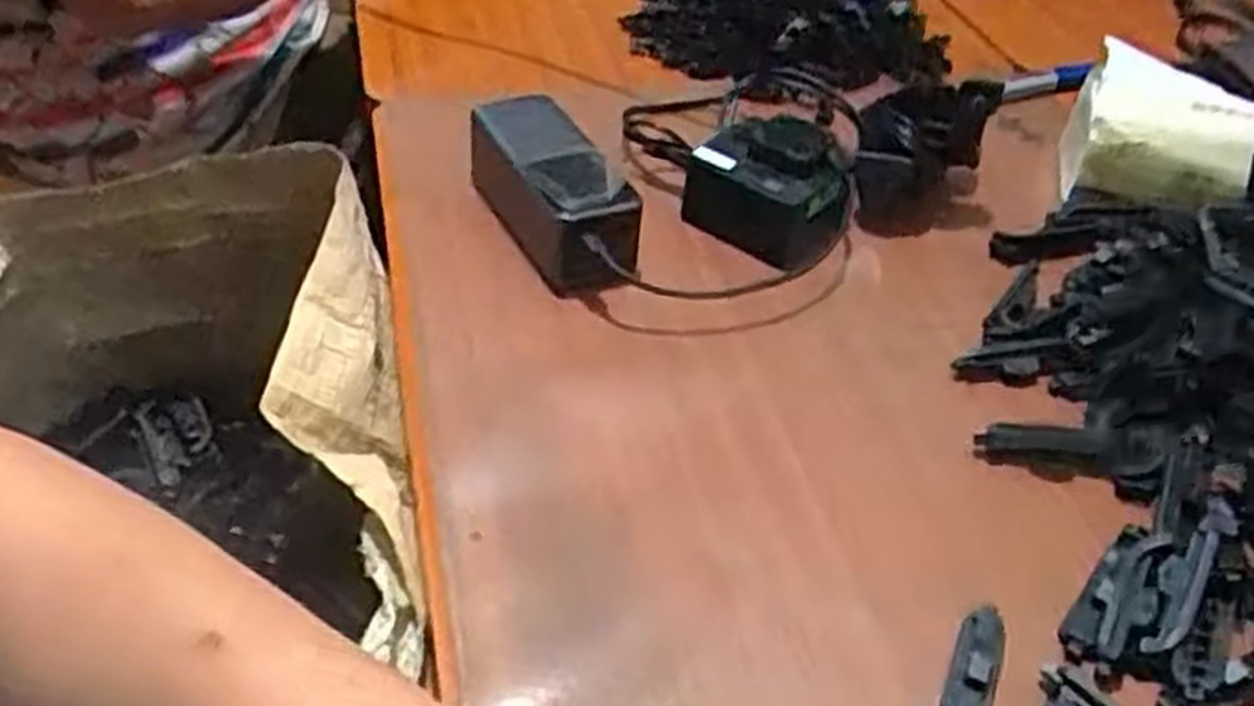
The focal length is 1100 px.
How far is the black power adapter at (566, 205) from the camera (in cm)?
63.6
